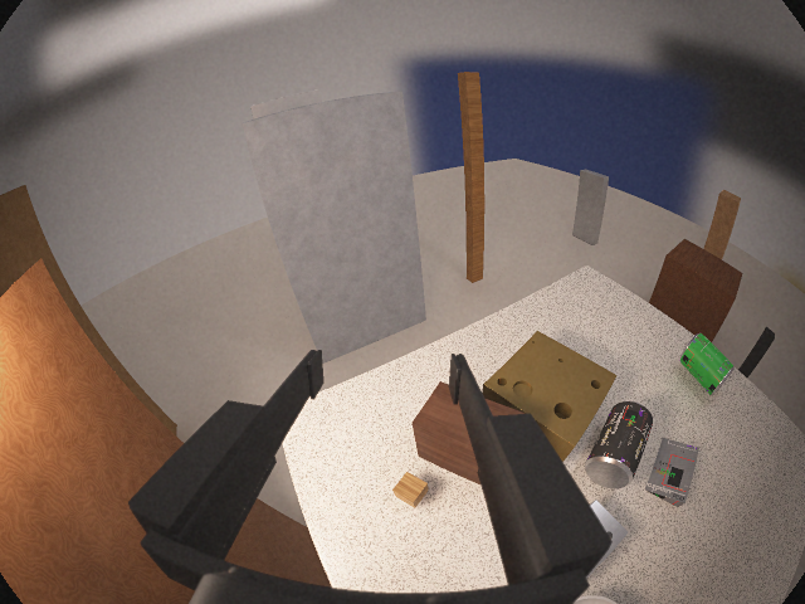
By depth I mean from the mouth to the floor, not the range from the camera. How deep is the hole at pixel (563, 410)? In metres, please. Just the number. 0.027
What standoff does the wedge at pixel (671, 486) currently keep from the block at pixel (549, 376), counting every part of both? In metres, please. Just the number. 0.133
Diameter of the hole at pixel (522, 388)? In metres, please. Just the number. 0.029
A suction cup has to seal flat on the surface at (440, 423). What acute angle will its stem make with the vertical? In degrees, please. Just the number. 0
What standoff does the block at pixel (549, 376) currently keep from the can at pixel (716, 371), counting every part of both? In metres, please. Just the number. 0.208
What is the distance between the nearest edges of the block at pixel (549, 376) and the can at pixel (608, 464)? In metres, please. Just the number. 0.019
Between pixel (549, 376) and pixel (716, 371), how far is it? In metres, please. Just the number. 0.357
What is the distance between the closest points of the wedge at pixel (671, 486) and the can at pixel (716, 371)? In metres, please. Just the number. 0.130
